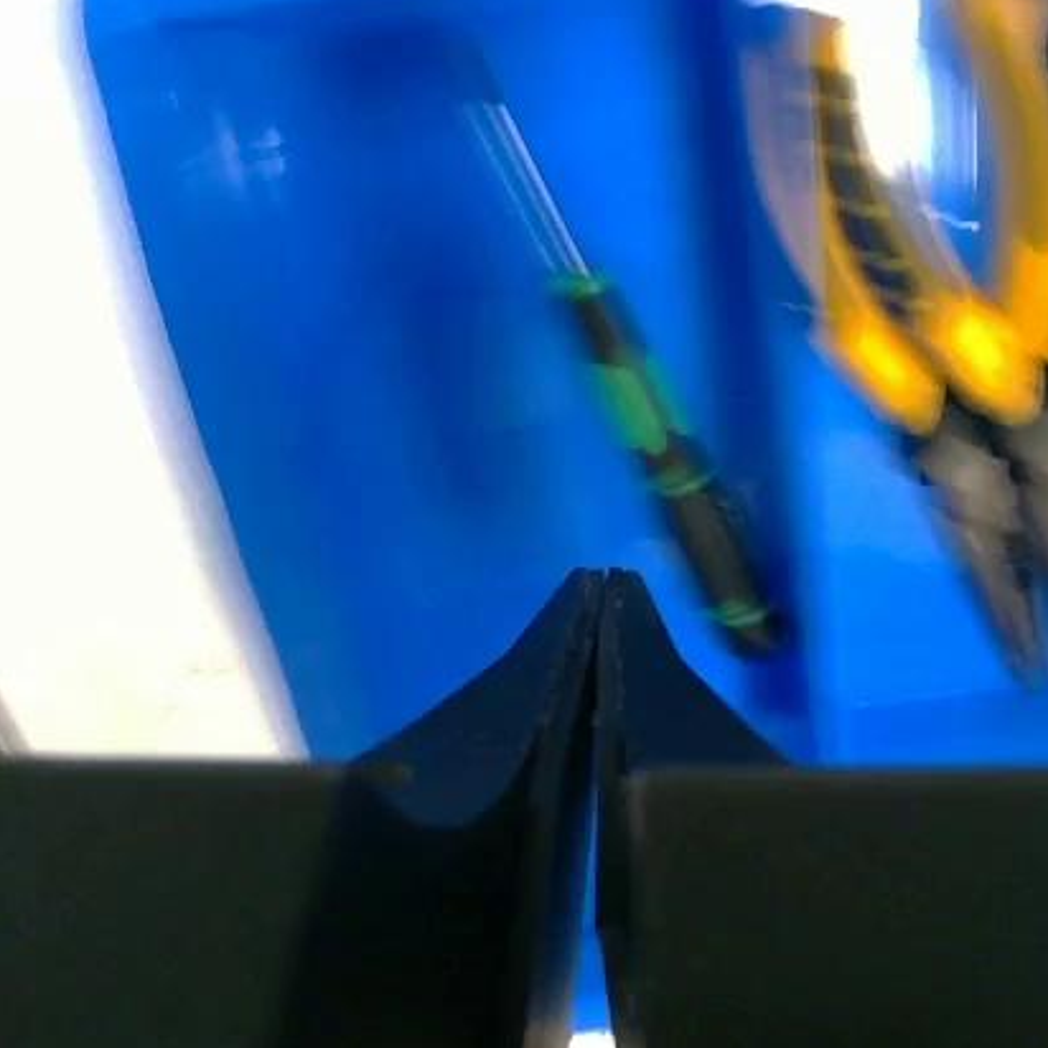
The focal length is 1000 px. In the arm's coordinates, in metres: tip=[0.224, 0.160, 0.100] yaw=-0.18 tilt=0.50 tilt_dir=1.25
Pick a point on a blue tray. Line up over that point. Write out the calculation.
Blue tray: at (418, 464)
Where the gripper would land: (592, 414)
Gap right in the picture ~ -0.039 m
Gap up in the picture ~ -0.011 m
Picture right, in the arm's axes = (cos(yaw), sin(yaw)) = (cos(-0.18), sin(-0.18)) = (0.984, -0.179)
Picture up, in the arm's axes = (-sin(yaw), cos(yaw)) = (0.179, 0.984)
Move = gap right * picture right + gap up * picture up = -0.039 * (0.984, -0.179) + (-0.011) * (0.179, 0.984) = (-0.040, -0.004) m
Goal = tip + move = (0.224, 0.160) + (-0.040, -0.004) = (0.184, 0.156) m
Length of the move = sqrt((-0.040)**2 + (-0.004)**2) = 0.040 m
Lined up to begin with (within 0.02 m)? 0.040 >= 0.02, so no
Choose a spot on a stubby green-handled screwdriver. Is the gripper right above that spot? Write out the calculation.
Stubby green-handled screwdriver: at (700, 510)
Where the gripper would land: (592, 414)
Gap right in the picture ~ 0.025 m
Gap up in the picture ~ -0.022 m
Picture right, in the arm's axes = (cos(yaw), sin(yaw)) = (cos(-0.18), sin(-0.18)) = (0.984, -0.179)
Picture up, in the arm's axes = (-sin(yaw), cos(yaw)) = (0.179, 0.984)
Move = gap right * picture right + gap up * picture up = 0.025 * (0.984, -0.179) + (-0.022) * (0.179, 0.984) = (0.021, -0.026) m
Goal = tip + move = (0.224, 0.160) + (0.021, -0.026) = (0.245, 0.134) m
Length of the move = sqrt(0.021**2 + (-0.026)**2) = 0.033 m
Lined up (within 0.02 m)? 0.033 >= 0.02, so no
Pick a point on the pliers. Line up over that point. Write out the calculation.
Pliers: at (1006, 390)
Where the gripper would land: (592, 414)
Gap right in the picture ~ 0.087 m
Gap up in the picture ~ 0.011 m
Picture right, in the arm's axes = (cos(yaw), sin(yaw)) = (cos(-0.18), sin(-0.18)) = (0.984, -0.179)
Picture up, in the arm's axes = (-sin(yaw), cos(yaw)) = (0.179, 0.984)
Move = gap right * picture right + gap up * picture up = 0.087 * (0.984, -0.179) + 0.011 * (0.179, 0.984) = (0.088, -0.005) m
Goal = tip + move = (0.224, 0.160) + (0.088, -0.005) = (0.312, 0.155) m
Length of the move = sqrt(0.088**2 + (-0.005)**2) = 0.088 m
Lined up to begin with (within 0.02 m)? 0.088 >= 0.02, so no
